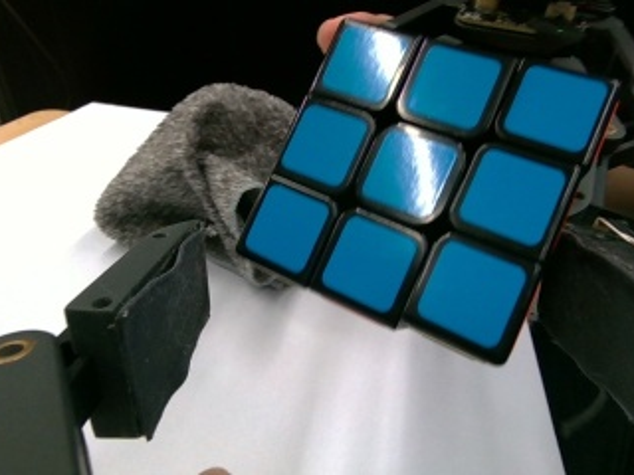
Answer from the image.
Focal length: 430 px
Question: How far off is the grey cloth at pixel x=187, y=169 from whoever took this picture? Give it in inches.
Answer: 10 inches

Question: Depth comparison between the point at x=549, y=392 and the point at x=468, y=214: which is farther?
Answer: the point at x=549, y=392

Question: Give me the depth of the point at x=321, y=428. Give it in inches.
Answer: 8 inches

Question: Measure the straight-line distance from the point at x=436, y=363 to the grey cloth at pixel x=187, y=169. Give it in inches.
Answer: 7 inches

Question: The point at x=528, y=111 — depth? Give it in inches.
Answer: 3 inches

